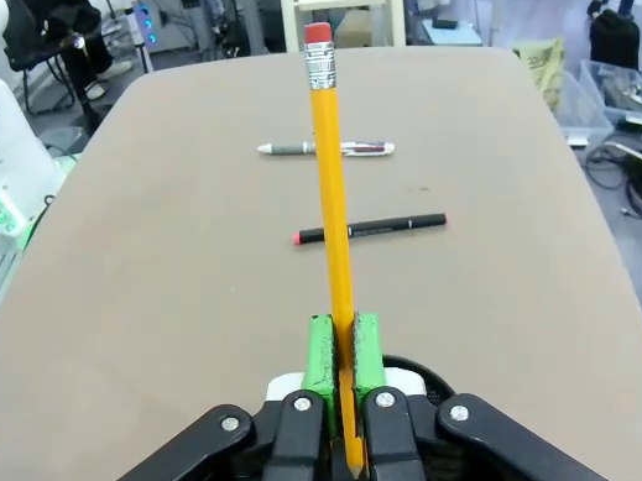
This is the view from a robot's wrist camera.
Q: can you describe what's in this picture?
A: a robot gripper is holding a pencil upright over a table where two pens are lying, with some room clutter in the background.
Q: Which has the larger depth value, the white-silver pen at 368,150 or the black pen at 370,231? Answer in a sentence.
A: Depth comparison of the white-silver pen at 368,150 and the black pen at 370,231: the farther is the white-silver pen.
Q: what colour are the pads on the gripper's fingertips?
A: the fingertip pads are bright green.
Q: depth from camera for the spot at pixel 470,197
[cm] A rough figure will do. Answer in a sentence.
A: The distance between the lens and the spot at pixel 470,197 is 40 centimeters.
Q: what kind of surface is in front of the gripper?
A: a plain beige tabletop
